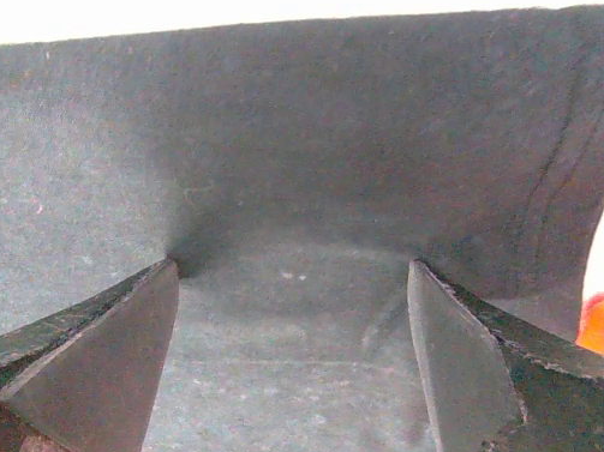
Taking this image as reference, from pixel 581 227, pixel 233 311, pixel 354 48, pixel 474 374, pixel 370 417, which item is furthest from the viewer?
pixel 370 417

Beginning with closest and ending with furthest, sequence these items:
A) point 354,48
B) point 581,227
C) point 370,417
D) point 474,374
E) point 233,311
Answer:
point 474,374
point 354,48
point 581,227
point 233,311
point 370,417

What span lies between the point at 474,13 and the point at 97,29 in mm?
86

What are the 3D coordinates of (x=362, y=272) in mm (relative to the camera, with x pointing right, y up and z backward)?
(19, -15, -151)

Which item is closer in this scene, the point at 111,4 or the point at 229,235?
the point at 111,4

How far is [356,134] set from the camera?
0.397 ft

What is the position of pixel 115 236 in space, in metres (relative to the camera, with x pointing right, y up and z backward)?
(-0.058, -0.003, -0.148)

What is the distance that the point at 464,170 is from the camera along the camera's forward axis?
0.125m

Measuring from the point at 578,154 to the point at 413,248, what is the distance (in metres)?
0.051

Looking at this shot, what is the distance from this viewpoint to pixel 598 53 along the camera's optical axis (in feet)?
0.343

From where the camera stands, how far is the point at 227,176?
132 millimetres

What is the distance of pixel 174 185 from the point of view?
0.442 feet

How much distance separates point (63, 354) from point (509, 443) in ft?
0.244

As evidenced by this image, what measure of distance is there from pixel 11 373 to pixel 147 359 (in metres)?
0.055

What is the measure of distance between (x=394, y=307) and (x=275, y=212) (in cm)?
5.4

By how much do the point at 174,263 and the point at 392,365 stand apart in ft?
0.293

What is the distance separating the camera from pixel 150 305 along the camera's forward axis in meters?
0.124

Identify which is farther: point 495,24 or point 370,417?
point 370,417

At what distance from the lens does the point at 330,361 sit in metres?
0.179

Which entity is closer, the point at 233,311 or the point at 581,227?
the point at 581,227

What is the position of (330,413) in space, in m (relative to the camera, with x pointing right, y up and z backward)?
(0.012, -0.079, -0.200)

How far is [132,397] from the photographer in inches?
4.44

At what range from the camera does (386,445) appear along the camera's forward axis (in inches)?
8.44
